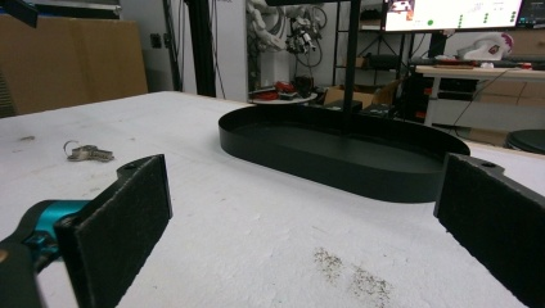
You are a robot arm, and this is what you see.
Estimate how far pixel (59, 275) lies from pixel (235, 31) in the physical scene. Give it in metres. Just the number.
2.739
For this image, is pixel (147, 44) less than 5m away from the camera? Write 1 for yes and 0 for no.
1
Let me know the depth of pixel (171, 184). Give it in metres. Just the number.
0.275
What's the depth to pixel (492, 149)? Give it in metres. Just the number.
0.341
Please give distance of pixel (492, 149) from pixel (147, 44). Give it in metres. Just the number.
2.471
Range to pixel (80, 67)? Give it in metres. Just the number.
1.713
